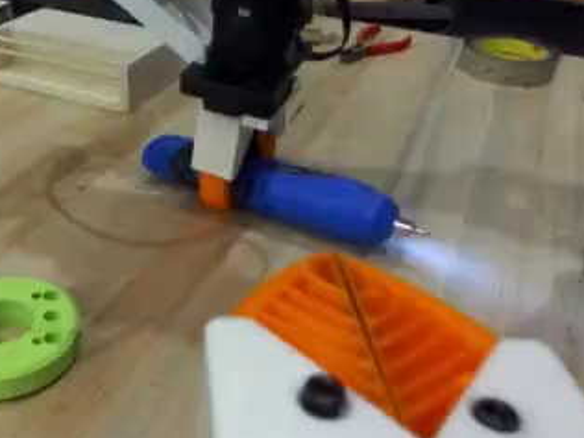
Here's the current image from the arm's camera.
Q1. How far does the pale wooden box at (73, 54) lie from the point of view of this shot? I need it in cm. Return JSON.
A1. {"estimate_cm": 66.8}

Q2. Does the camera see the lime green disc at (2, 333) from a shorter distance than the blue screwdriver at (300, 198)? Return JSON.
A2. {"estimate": true}

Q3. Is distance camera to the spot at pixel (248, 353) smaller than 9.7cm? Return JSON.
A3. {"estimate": false}

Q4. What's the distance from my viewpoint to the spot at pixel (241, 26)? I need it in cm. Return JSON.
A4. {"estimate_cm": 42.0}

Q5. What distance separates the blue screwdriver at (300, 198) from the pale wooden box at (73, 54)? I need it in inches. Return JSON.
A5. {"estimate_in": 12.7}

